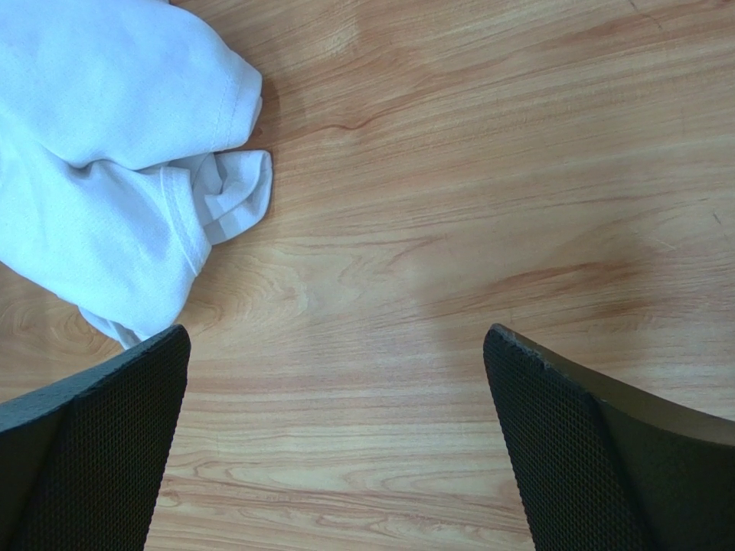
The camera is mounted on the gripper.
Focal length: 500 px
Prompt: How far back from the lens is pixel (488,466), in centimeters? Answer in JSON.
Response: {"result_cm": 21.6}

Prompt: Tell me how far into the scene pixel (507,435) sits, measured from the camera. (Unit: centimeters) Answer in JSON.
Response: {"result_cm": 13.2}

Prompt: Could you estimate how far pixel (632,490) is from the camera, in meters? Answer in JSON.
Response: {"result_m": 0.076}

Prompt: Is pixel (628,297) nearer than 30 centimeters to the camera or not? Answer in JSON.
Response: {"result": true}

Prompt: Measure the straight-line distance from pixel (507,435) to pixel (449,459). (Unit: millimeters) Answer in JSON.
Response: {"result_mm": 100}

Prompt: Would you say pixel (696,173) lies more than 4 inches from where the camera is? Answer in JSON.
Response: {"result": true}

